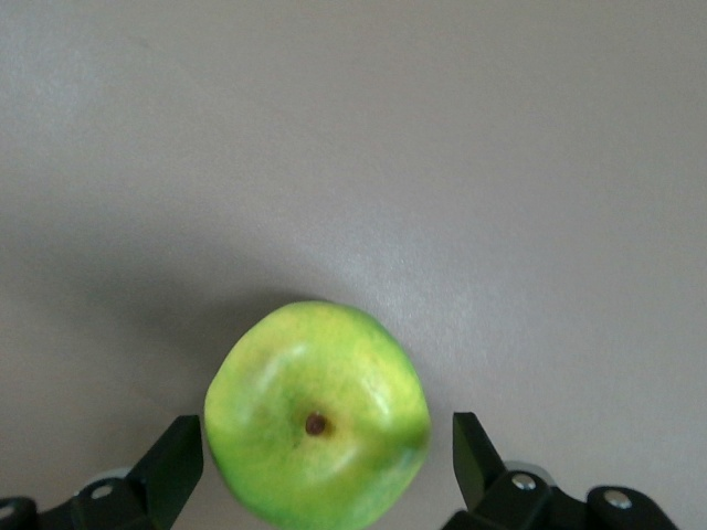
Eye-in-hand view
The apple @ [317, 414] vs the spot at [84, 264], which is nearer the lens?
the apple @ [317, 414]
What's the z-distance of the spot at [322, 298] from the camera?
195 millimeters
Are the camera and the spot at [456, 459] separated by more than 250 millimeters?
no
Depth estimate for the spot at [108, 472], please.
179 millimeters
